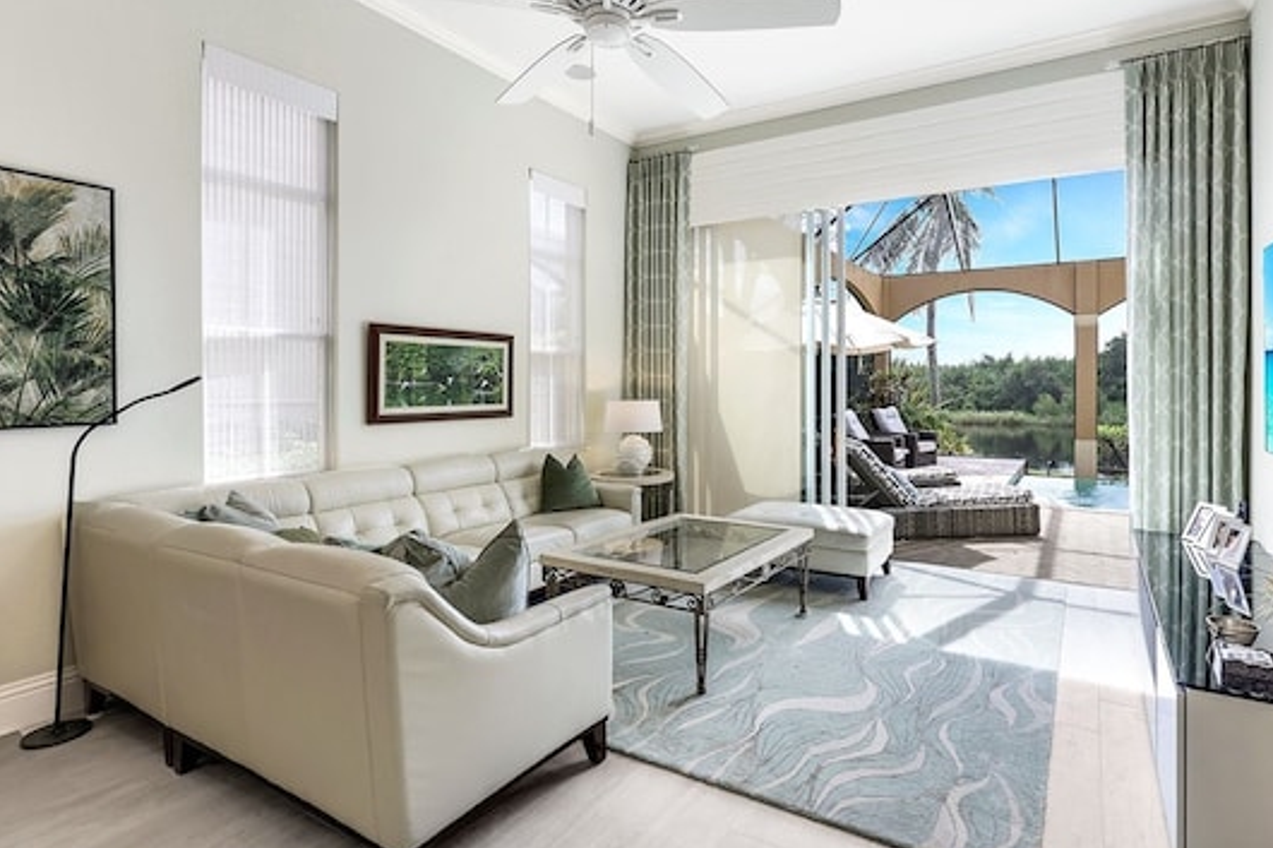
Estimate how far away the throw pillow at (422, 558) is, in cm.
197.2
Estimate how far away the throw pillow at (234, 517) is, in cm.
247.9
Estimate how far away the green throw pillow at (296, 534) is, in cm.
211.6
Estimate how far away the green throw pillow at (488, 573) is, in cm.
190.6
